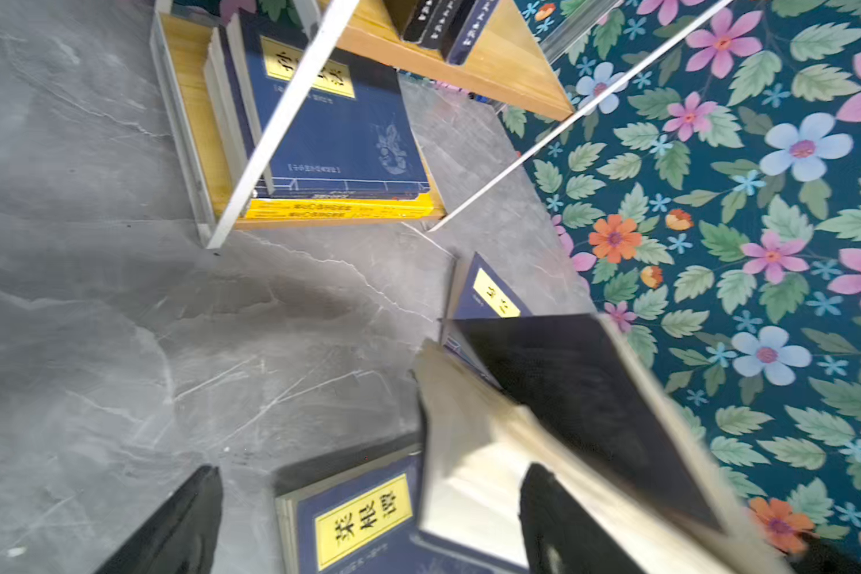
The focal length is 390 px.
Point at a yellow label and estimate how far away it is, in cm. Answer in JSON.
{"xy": [364, 517], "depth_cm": 28.9}
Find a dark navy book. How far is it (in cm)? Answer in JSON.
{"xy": [348, 153], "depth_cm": 33.2}
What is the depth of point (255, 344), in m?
0.309
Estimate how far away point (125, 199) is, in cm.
29.4
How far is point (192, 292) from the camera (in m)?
0.296
